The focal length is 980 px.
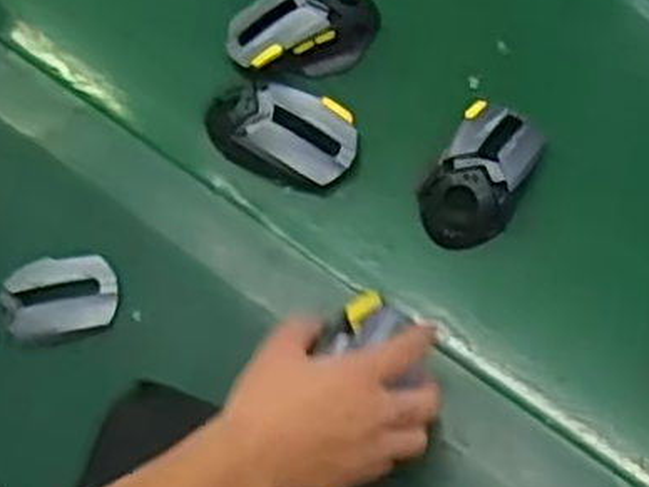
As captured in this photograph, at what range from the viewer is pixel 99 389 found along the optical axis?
0.690 m

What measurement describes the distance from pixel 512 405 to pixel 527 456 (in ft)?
0.115

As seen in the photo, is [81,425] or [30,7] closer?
[81,425]

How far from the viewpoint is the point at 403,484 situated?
2.063ft

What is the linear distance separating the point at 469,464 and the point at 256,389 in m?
0.169

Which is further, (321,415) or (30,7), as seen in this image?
(30,7)

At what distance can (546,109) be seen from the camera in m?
0.842

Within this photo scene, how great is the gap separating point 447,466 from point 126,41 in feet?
1.874

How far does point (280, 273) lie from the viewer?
70.7cm

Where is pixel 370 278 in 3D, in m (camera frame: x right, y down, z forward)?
(0.034, 0.026, 0.711)

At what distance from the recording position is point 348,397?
1.843 ft

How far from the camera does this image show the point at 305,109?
0.732m

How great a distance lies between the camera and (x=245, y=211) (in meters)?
0.740

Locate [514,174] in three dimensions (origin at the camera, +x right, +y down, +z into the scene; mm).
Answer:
(136, -49, 693)

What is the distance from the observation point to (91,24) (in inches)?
39.02

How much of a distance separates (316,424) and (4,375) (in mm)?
265

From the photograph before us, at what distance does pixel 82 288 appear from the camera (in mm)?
714

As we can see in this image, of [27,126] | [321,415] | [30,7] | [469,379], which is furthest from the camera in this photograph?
[30,7]

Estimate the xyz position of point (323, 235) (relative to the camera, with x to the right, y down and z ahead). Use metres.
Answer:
(0.001, -0.005, 0.730)

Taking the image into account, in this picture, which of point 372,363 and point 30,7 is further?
point 30,7

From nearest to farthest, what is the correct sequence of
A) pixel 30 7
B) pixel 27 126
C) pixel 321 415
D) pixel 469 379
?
pixel 321 415, pixel 469 379, pixel 27 126, pixel 30 7

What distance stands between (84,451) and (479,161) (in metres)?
0.335

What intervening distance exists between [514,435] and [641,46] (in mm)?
375
